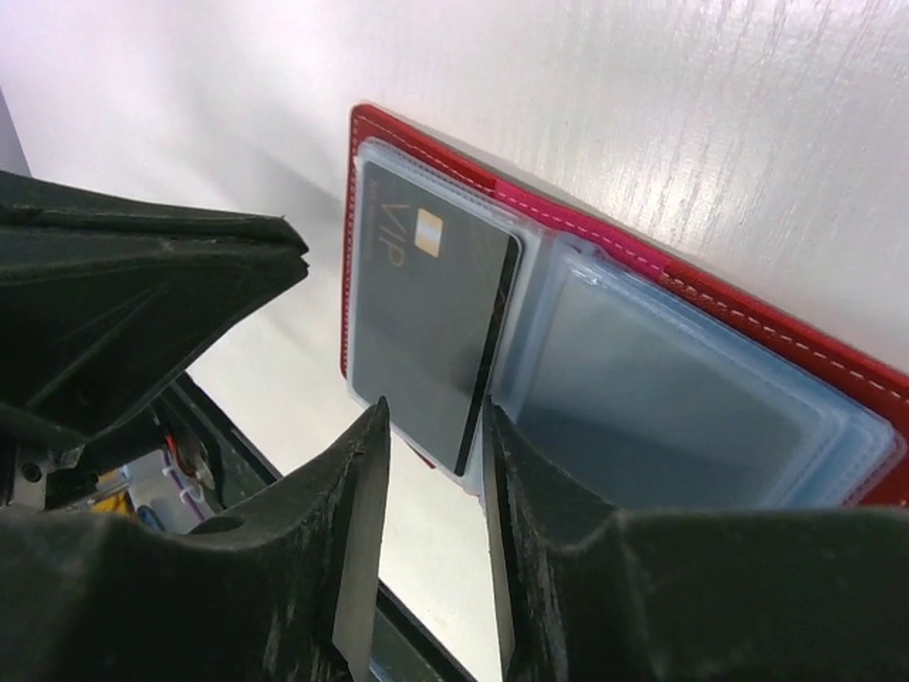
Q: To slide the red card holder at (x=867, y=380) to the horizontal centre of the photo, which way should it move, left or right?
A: Left.
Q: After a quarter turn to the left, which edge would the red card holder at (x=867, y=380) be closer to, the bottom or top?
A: Top.
